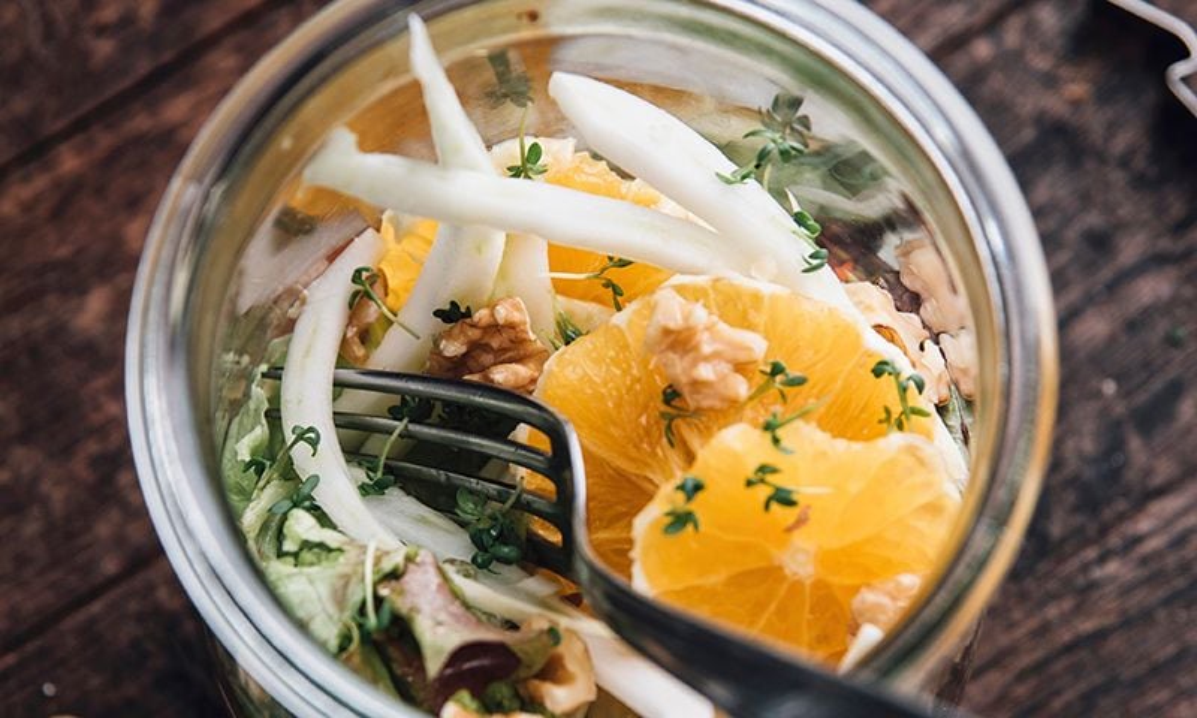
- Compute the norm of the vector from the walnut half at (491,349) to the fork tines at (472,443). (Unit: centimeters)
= 1.4
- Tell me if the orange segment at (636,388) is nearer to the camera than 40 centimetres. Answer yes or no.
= Yes
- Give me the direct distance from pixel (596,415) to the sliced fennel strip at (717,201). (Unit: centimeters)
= 3.3
